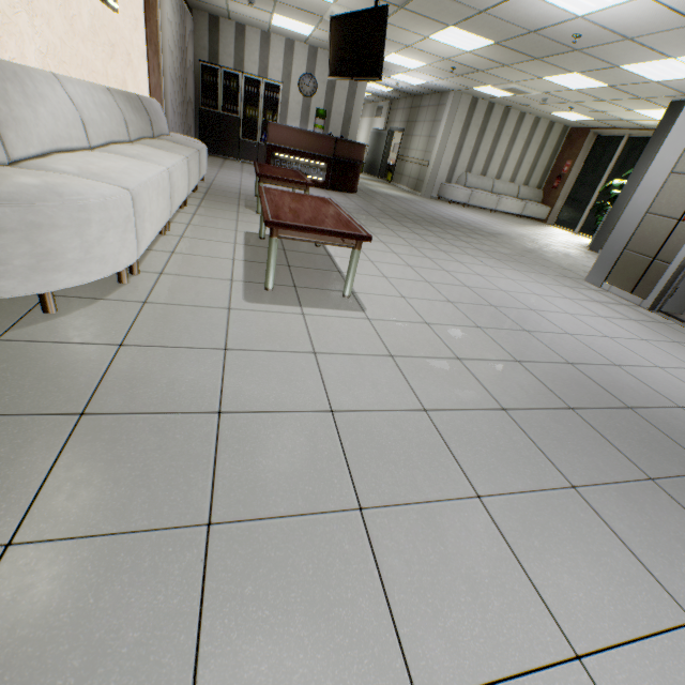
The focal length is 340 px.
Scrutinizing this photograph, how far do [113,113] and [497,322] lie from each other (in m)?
4.30

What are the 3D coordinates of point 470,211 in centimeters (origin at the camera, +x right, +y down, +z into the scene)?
(438, -449, 1173)

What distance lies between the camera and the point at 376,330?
96.6 inches

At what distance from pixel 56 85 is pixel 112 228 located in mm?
1655

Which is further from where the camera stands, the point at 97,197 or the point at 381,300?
the point at 381,300

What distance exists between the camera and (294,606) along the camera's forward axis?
0.92 m

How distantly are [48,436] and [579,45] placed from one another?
341 inches

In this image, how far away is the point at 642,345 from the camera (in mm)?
3334

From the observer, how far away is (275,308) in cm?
243

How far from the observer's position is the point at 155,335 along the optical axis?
1.86 metres

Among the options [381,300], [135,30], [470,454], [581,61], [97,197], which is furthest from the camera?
[581,61]

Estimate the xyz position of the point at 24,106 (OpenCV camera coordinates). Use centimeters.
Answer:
(-193, -143, 208)

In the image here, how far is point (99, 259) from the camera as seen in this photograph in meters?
1.89

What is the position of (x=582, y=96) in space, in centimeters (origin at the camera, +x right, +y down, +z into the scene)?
(605, -618, 862)

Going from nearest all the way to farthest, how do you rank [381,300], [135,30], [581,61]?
[381,300]
[135,30]
[581,61]

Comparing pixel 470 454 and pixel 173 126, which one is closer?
pixel 470 454

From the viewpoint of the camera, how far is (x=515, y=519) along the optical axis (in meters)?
1.30

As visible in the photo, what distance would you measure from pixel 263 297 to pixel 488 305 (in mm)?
2230

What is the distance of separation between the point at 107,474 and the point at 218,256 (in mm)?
2341

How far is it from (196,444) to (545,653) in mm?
1264

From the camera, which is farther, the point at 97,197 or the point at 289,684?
the point at 97,197

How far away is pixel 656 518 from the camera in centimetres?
145

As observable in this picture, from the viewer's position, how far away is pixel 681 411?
7.60 feet
